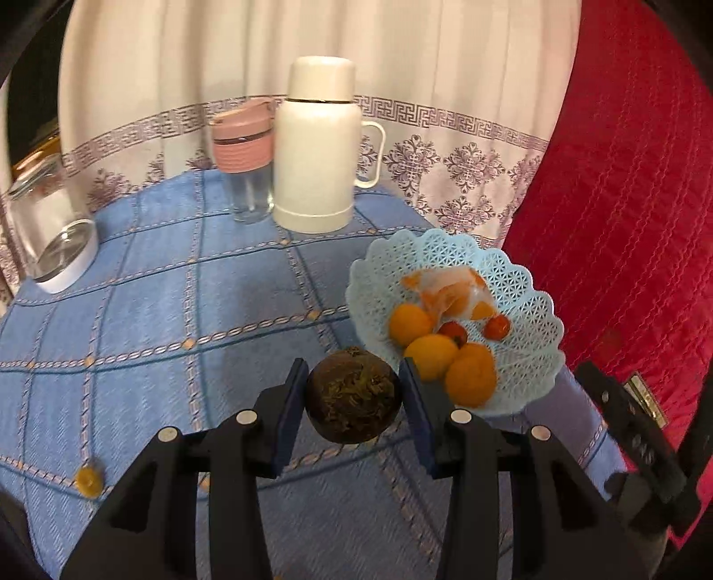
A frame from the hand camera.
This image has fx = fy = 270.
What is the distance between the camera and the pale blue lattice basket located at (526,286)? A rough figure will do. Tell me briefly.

Roughly 262 mm.

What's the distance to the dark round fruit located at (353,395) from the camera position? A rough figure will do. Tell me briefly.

The depth is 101 mm.

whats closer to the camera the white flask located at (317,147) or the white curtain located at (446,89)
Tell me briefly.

The closer one is the white flask.

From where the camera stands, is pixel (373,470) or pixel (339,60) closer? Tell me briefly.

That's pixel (373,470).

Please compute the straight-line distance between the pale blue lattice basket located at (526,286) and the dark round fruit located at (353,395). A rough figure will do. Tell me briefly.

About 255 mm.

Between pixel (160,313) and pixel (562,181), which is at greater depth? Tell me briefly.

Pixel (562,181) lies farther out.

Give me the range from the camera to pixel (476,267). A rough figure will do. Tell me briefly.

That's 300 mm.

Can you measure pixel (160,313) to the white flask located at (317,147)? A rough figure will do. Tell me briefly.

Roughly 263 mm in a straight line.

